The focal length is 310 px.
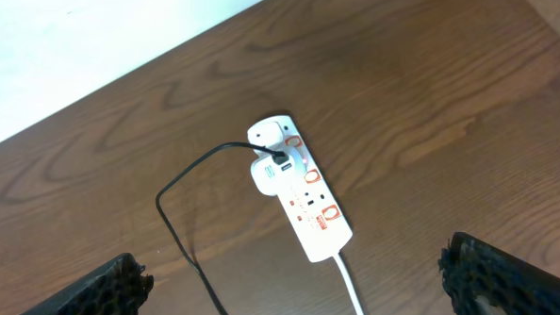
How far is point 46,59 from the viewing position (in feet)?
1.452

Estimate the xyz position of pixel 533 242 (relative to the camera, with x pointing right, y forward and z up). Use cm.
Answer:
(31.1, 37.1, -10.5)

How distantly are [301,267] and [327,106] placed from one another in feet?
0.767

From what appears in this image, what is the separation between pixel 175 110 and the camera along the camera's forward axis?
0.498 meters

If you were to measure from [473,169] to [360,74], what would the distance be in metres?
0.203

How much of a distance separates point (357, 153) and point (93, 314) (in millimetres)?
398

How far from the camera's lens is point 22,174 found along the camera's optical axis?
0.520 metres

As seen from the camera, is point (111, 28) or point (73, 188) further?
point (73, 188)

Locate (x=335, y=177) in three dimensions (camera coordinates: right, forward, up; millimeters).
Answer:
(78, 434, -29)

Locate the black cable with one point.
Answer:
(193, 264)

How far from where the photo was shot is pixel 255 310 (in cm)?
40.9

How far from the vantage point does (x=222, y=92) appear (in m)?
0.491

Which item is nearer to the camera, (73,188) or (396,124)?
(396,124)

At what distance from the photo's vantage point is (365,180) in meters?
0.425

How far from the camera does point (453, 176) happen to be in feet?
1.322

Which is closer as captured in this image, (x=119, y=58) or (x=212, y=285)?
(x=212, y=285)

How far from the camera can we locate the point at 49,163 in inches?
20.28

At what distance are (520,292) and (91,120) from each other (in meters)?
0.596
